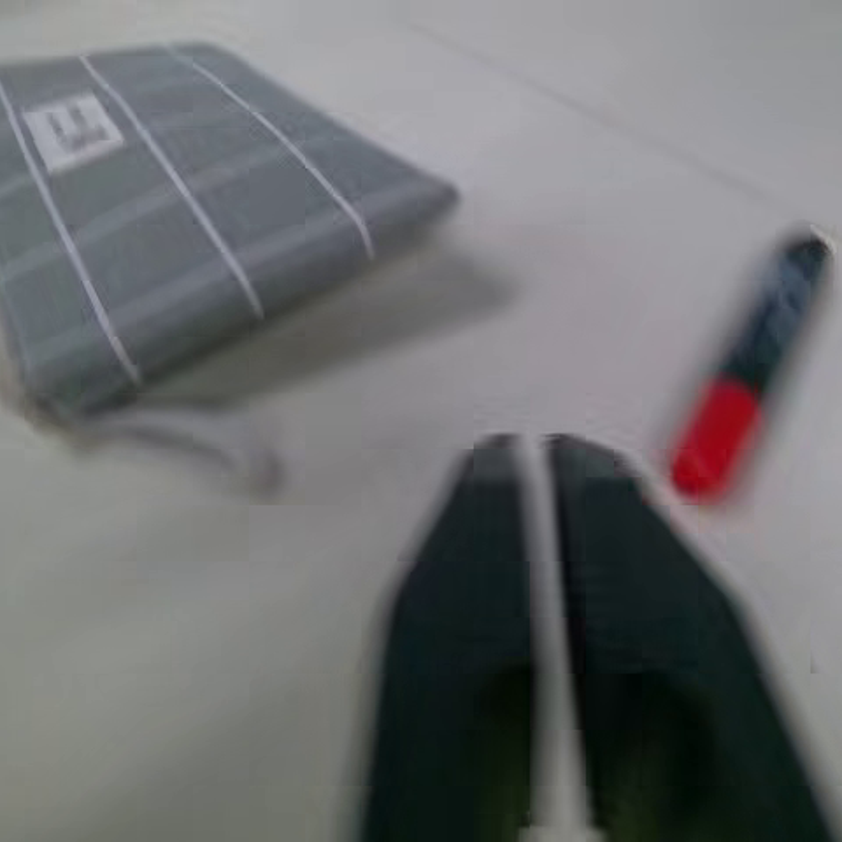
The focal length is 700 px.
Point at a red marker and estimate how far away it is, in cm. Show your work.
Pixel: (721, 430)
Opposite edges: (728, 354), (775, 378)
Apparent size = √((775 − 728)² + (378 − 354)²) = 53 px
True size ≈ 1.4 cm
Distance from the camera = focal length × true size ÷ apparent size = 700 × 1.4 ÷ 53 = 18.5 cm
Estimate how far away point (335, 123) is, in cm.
24.3
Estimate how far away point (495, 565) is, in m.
0.068
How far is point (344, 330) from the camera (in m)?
0.197
